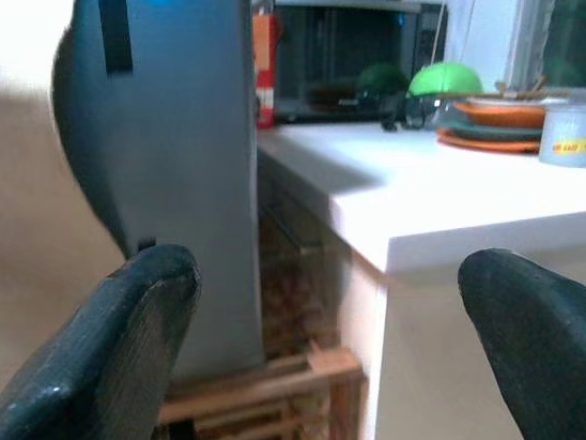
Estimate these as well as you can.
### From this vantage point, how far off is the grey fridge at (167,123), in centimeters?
30.5

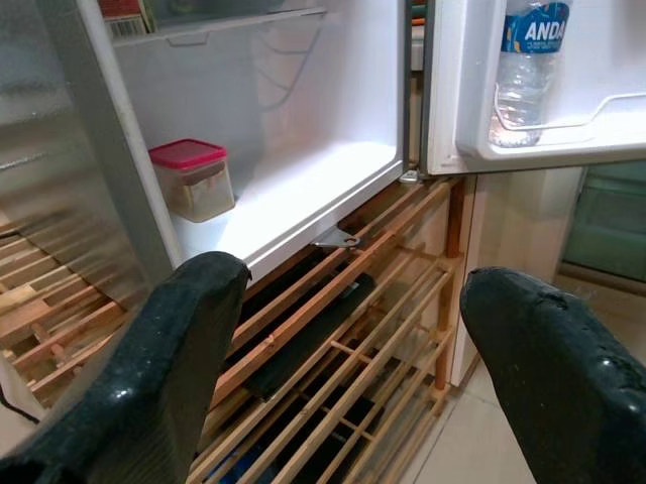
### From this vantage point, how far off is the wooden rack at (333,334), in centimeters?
48.5

